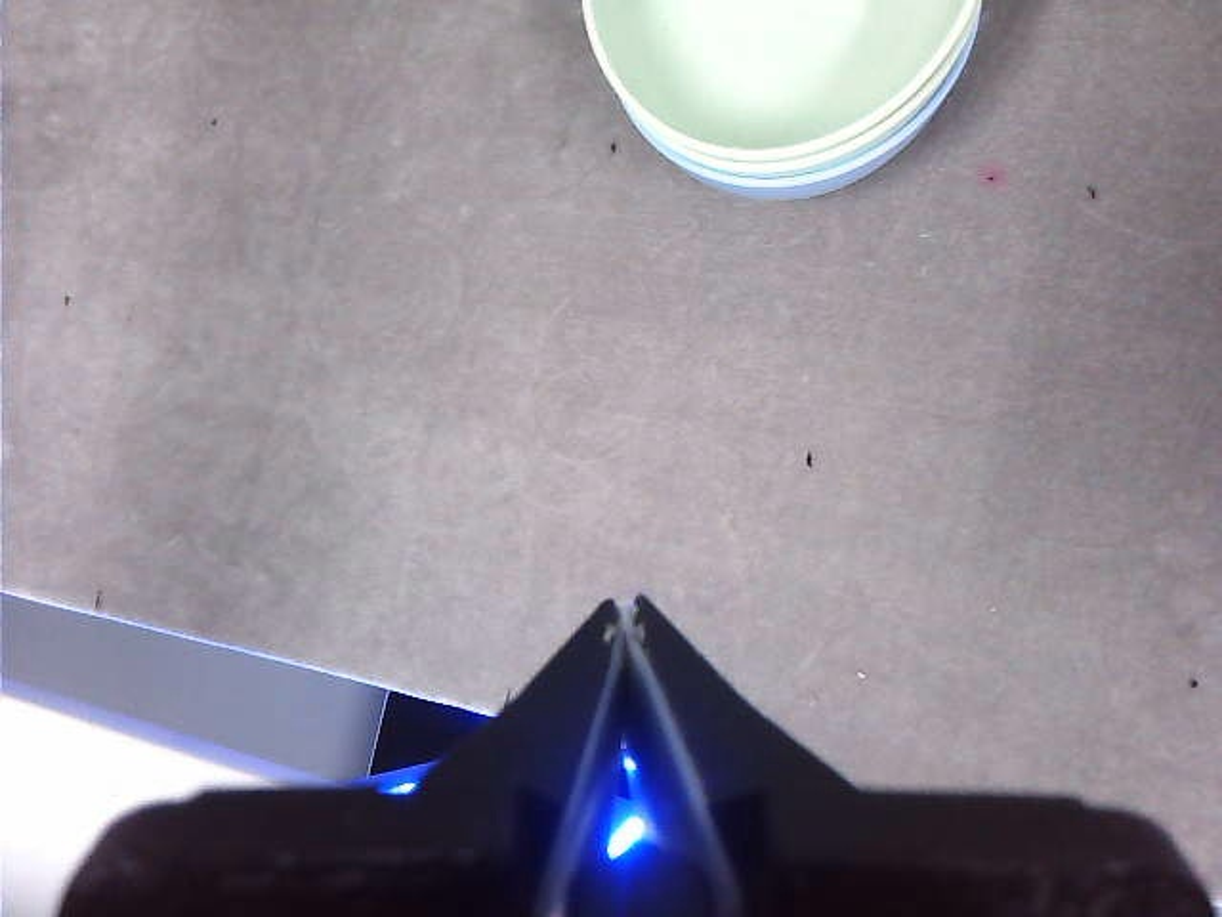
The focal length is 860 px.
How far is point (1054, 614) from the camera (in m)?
0.321
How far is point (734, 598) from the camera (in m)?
0.351
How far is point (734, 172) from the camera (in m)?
0.312
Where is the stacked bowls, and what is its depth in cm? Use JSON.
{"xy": [783, 86], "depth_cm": 36.5}
